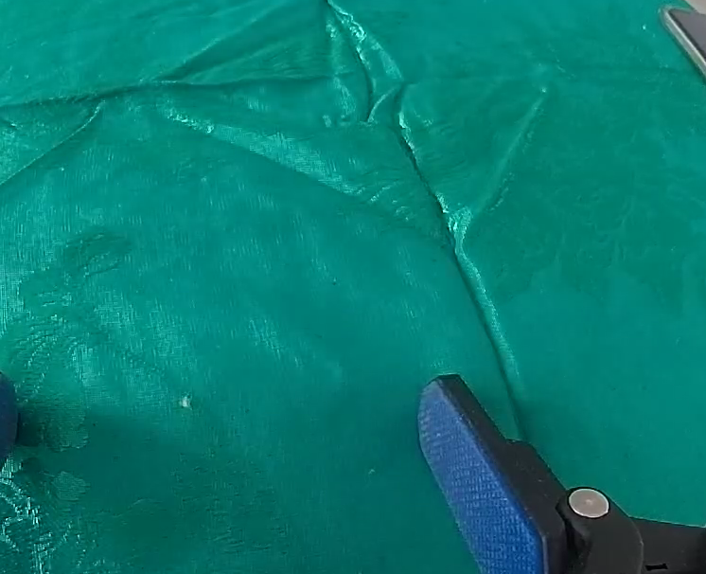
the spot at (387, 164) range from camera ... 16.5 cm
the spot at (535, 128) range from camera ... 18.7 cm
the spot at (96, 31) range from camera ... 17.7 cm
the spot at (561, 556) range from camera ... 7.2 cm
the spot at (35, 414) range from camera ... 10.8 cm
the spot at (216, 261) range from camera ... 13.7 cm
